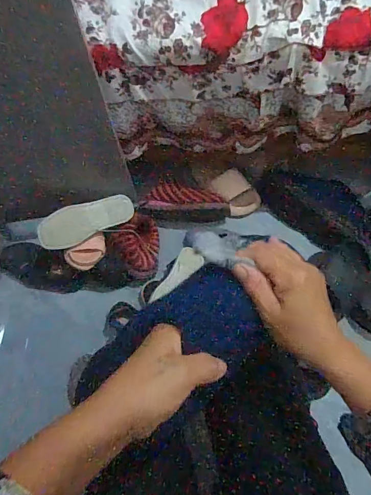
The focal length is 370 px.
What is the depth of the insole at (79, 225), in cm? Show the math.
Edges: (39, 242), (129, 198)
Real size ≈ 23.6 cm
Apparent size = √((129 − 39)² + (242 − 198)²) = 100 px
Depth = focal length × real size ÷ apparent size = 370 × 23.6 ÷ 100 = 87.3 cm
